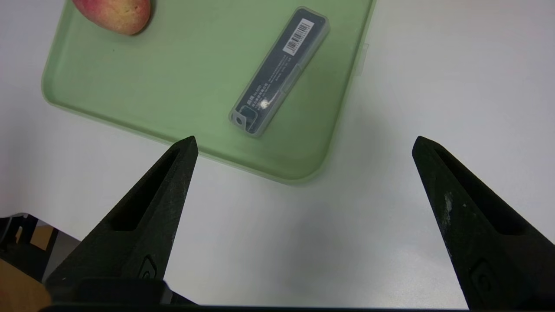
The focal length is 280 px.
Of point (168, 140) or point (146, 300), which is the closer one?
point (146, 300)

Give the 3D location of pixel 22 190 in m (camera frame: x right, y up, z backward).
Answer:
(-0.336, -0.042, -0.364)

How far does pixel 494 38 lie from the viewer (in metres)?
0.222

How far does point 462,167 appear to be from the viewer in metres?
0.093

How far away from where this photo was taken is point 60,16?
0.362m

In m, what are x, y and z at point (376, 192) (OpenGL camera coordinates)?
(0.081, -0.029, -0.236)

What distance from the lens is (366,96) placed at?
24.7cm

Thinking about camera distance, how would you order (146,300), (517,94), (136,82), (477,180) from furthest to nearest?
(136,82) > (517,94) > (477,180) > (146,300)

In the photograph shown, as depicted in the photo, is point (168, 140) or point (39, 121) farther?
point (39, 121)

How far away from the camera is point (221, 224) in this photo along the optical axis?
0.275m

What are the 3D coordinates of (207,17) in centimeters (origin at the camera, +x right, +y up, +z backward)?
(-7.8, 15.2, -30.3)

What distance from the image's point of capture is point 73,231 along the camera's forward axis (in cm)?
33.1

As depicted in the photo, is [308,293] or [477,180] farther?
[308,293]

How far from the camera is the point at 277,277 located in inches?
9.97

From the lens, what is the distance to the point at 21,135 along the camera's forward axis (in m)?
0.375

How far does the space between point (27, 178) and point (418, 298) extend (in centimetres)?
46.9

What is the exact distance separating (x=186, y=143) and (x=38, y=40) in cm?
43.4

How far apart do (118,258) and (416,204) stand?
0.219 metres

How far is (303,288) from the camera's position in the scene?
0.805ft

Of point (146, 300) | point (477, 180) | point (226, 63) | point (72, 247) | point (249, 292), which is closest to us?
point (146, 300)

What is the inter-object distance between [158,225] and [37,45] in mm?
462

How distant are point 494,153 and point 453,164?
158 mm

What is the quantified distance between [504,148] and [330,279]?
0.561 ft
